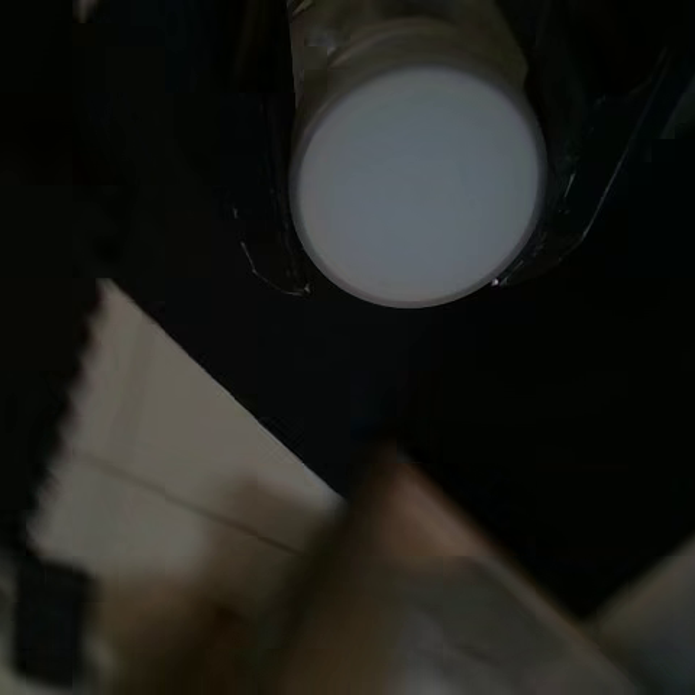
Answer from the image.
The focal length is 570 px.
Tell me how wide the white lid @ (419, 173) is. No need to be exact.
3cm
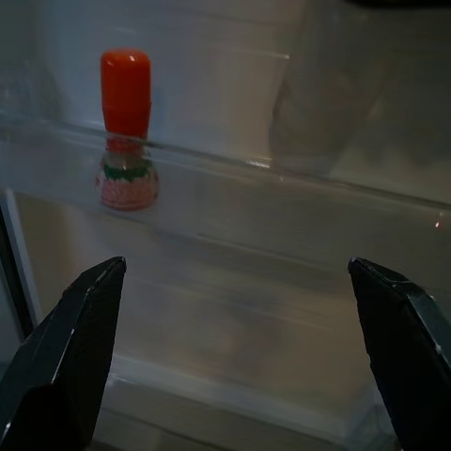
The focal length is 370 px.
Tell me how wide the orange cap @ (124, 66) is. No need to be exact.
3cm
